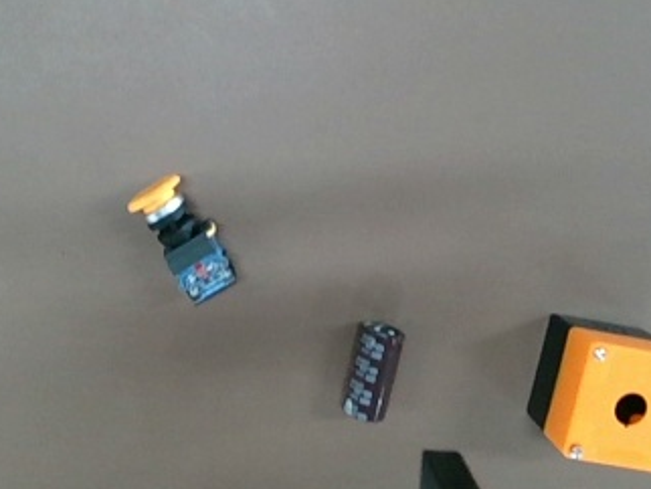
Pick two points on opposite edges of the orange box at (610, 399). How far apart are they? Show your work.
True size ≈ 8.6 cm
Edge pixels: (596, 463), (627, 331)
Size in pixels = √((627 − 596)² + (463 − 331)²) = 136 px
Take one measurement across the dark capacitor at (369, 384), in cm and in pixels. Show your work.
True size ≈ 6.7 cm
Edge pixels: (362, 421), (382, 324)
Size in pixels = √((382 − 362)² + (421 − 324)²) = 99 px
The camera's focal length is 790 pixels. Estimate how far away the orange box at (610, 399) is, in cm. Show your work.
Depth = focal length × true size ÷ size in pixels = 790 × 8.6 ÷ 136 = 50.0 cm
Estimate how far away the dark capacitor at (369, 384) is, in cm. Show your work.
Depth = focal length × true size ÷ size in pixels = 790 × 6.7 ÷ 99 = 53.5 cm
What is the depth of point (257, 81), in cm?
51.5
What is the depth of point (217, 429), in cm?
54.8
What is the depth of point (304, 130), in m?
0.520
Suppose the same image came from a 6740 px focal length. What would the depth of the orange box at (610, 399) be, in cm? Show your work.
Depth = focal length × true size ÷ size in pixels = 6740 × 8.6 ÷ 136 = 426.2 cm
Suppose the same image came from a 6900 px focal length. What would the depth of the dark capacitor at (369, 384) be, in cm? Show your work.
Depth = focal length × true size ÷ size in pixels = 6900 × 6.7 ÷ 99 = 467.0 cm
